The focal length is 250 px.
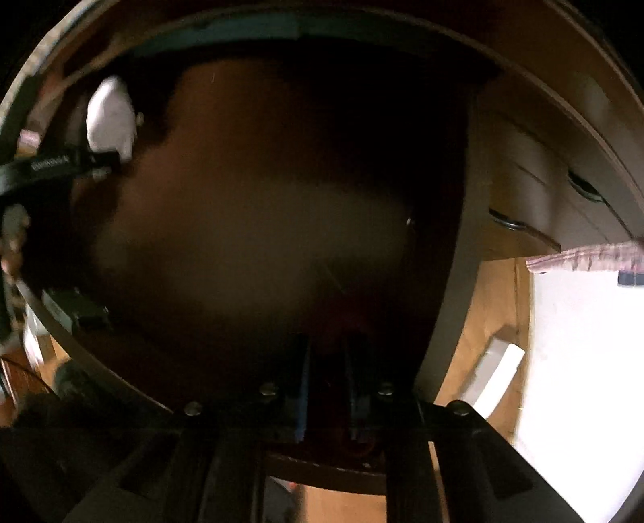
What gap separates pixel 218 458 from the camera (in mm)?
47

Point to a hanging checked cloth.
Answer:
(584, 256)
